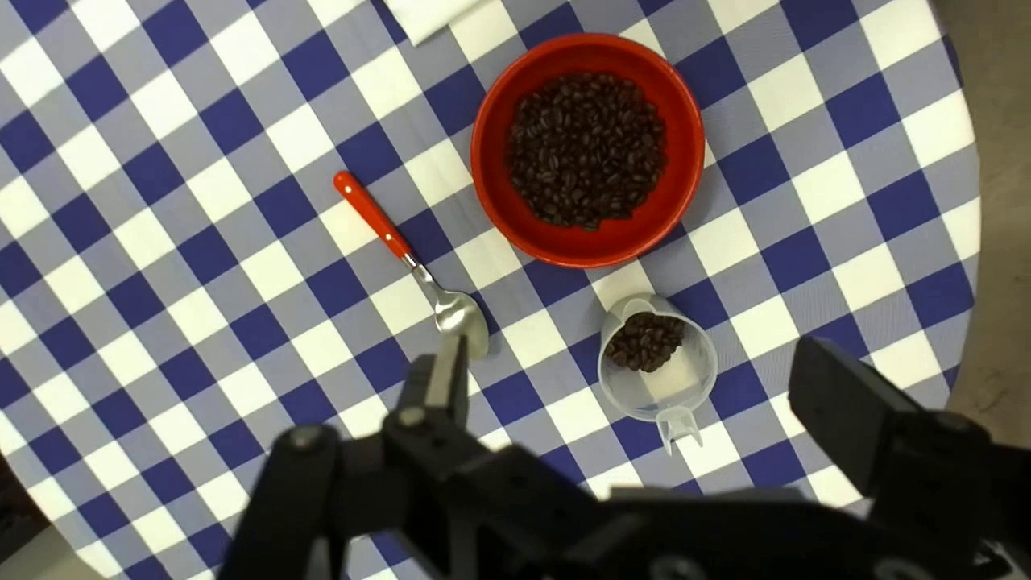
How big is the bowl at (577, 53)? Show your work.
Actual size ≈ 16.1 cm
Edges: (587, 34), (587, 267)
Size in the image = 267 − 34 = 233 px
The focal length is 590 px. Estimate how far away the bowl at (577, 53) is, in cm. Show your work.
Depth = focal length × actual size ÷ size in the image = 590 × 16.1 ÷ 233 = 40.8 cm
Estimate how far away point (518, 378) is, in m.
0.53
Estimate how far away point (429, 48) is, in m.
0.46
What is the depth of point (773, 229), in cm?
47.3
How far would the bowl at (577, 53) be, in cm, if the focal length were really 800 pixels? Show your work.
Depth = focal length × actual size ÷ size in the image = 800 × 16.1 ÷ 233 = 55.3 cm
